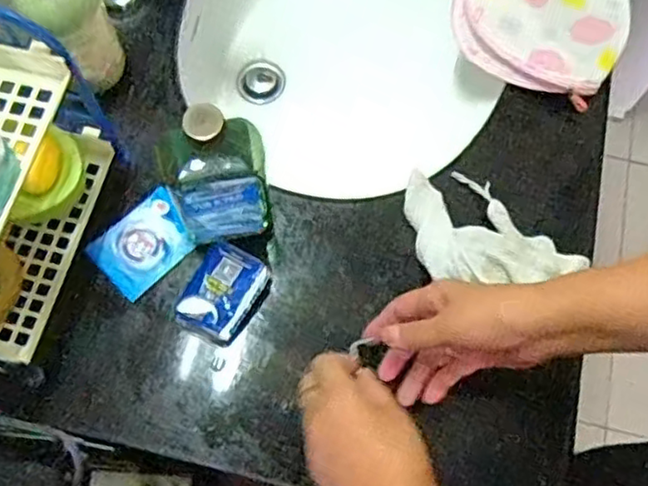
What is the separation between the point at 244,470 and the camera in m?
0.542

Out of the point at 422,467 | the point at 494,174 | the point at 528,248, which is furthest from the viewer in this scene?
the point at 494,174

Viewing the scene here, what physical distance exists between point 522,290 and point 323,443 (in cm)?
17.3

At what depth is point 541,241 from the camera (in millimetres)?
597

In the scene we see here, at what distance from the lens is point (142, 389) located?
0.566 m

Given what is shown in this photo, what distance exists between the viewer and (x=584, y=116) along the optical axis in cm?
65.8

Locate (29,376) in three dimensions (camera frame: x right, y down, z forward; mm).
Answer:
(-251, 114, 555)

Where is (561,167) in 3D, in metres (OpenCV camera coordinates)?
(0.237, -0.075, 0.653)

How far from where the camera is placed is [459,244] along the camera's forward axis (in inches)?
23.06

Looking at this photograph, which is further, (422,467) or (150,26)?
(150,26)

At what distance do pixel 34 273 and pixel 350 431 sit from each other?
0.317 metres

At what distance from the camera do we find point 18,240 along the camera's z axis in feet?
1.897

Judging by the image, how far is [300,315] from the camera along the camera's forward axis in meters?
0.587

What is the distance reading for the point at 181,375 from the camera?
1.873ft

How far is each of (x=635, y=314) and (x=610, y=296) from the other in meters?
0.018

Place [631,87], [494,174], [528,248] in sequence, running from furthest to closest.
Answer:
[631,87], [494,174], [528,248]

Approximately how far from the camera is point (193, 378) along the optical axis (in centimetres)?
57.0

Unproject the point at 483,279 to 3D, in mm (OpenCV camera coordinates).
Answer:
(138, 31, 565)

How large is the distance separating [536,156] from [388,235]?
6.94 inches

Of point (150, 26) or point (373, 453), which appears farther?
point (150, 26)

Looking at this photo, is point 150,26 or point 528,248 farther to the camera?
point 150,26

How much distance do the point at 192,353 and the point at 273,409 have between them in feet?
0.286

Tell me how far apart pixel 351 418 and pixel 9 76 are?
35.6 centimetres
